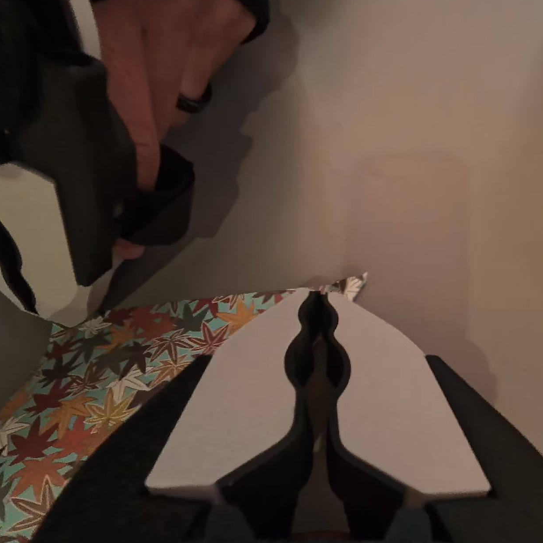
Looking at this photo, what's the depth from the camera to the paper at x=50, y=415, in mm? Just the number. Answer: 140
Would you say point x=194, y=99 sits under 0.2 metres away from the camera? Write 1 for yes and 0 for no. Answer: 1
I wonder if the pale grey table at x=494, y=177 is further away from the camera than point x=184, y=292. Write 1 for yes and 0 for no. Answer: 0
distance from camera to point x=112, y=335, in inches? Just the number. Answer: 6.4
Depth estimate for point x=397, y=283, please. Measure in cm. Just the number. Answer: 13.8
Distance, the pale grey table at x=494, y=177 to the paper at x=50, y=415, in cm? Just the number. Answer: 19.4
